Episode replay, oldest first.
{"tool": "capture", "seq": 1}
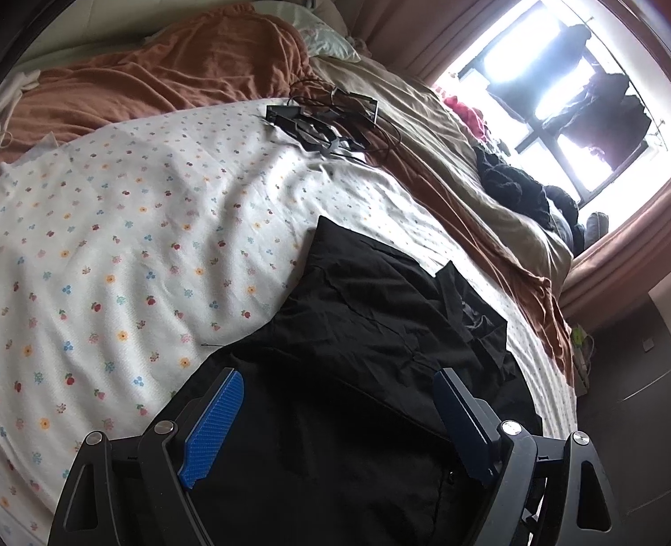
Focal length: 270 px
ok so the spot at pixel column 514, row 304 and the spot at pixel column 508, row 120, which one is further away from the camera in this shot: Between the spot at pixel column 514, row 304 and the spot at pixel column 508, row 120, the object deeper in the scene is the spot at pixel column 508, row 120.
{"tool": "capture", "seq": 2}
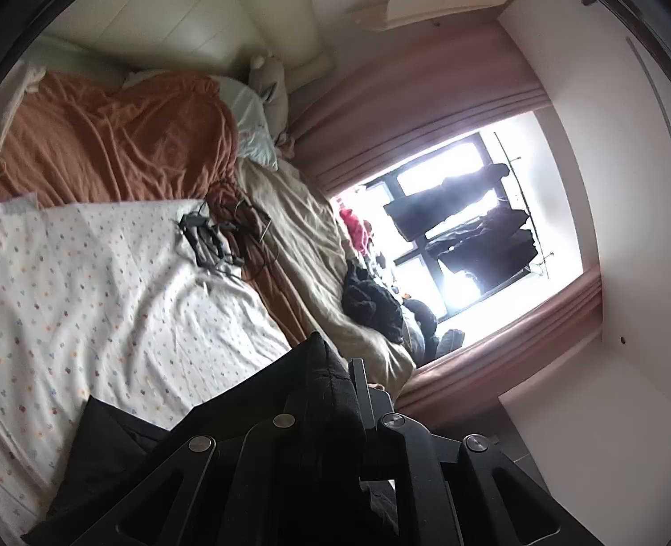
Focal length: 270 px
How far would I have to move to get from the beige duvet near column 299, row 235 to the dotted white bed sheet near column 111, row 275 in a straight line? Taking depth into account, the beige duvet near column 299, row 235 and the dotted white bed sheet near column 111, row 275 are 85.3 cm apart.
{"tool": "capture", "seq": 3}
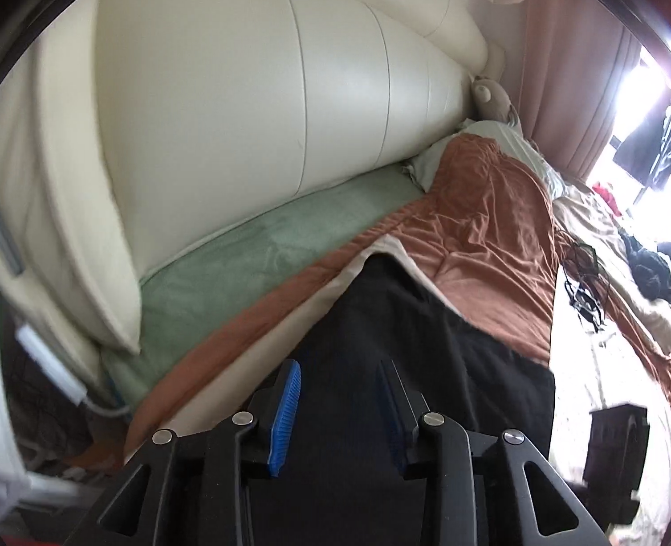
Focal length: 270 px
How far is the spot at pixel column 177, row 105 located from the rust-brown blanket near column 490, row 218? The actual distance between the spot at pixel column 177, row 105 and the rust-brown blanket near column 490, row 218 is close to 63.7 cm.
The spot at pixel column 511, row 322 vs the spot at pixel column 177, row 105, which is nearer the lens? Of the spot at pixel column 511, row 322 and the spot at pixel column 177, row 105, the camera is closer to the spot at pixel column 177, row 105.
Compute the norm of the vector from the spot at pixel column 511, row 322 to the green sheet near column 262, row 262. The 3D distance between the spot at pixel column 511, row 322 and the green sheet near column 262, row 262 comes to 41.7 cm.
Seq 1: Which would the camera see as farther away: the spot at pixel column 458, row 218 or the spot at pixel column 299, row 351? Checking the spot at pixel column 458, row 218 against the spot at pixel column 299, row 351, the farther from the camera turns out to be the spot at pixel column 458, row 218.
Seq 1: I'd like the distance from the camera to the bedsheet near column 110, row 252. The depth of the bedsheet near column 110, row 252 is 15.8 cm.
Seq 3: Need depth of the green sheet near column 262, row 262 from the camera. The distance from the camera to the green sheet near column 262, row 262 is 36.5 cm.
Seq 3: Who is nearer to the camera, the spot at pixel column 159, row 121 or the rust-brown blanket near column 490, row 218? Depth-wise, of the spot at pixel column 159, row 121 and the rust-brown blanket near column 490, row 218, the nearer is the spot at pixel column 159, row 121.
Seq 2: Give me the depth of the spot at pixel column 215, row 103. The image puts the spot at pixel column 215, row 103 at a depth of 66.1 cm.
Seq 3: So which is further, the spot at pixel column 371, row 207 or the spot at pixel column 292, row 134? Of the spot at pixel column 371, row 207 and the spot at pixel column 292, row 134, the one with the larger depth is the spot at pixel column 371, row 207.
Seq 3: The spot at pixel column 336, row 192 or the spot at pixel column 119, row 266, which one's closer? Between the spot at pixel column 119, row 266 and the spot at pixel column 336, row 192, the one closer to the camera is the spot at pixel column 119, row 266.
